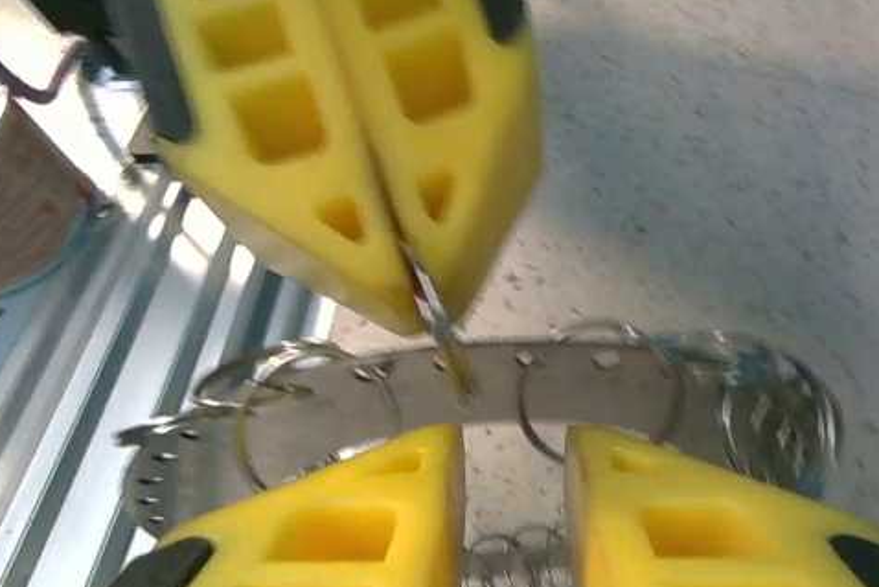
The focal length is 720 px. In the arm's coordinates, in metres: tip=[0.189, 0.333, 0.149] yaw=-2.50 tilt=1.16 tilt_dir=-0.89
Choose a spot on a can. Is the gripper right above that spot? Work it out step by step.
Can: pixel (0, 201)
Spot straight below the gripper: below the picture
Gap right in the picture: about -0.204 m
Gap up in the picture: about 0.140 m
Picture right, in the arm's axes = (cos(yaw), sin(yaw)) = (cos(-2.50), sin(-2.50)) = (-0.801, -0.598)
Picture up, in the arm's axes = (-sin(yaw), cos(yaw)) = (0.598, -0.801)
Move = gap right * picture right + gap up * picture up = -0.204 * (-0.801, -0.598) + 0.140 * (0.598, -0.801) = (0.247, 0.010) m
Target = tip + move = (0.189, 0.333) + (0.247, 0.010) = (0.436, 0.343) m
Distance to move = sqrt(0.247^2 + 0.010^2) = 0.247 m
Lined up (within 0.02 m)? 0.247 >= 0.02, so no
